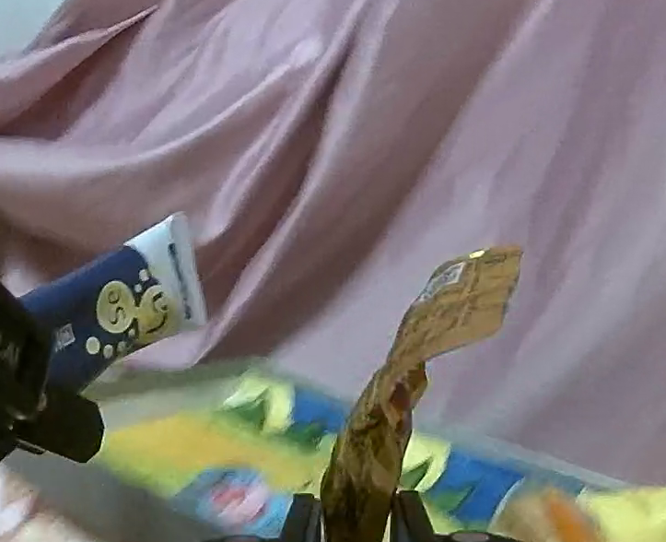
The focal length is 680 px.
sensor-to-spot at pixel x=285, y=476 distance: 397 millimetres.
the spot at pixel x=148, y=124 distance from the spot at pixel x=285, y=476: 364 millimetres.
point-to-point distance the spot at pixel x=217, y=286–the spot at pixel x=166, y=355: 75 millimetres.
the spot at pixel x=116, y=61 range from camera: 630 millimetres.
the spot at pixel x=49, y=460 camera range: 285 millimetres.
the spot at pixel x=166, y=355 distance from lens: 577 millimetres.
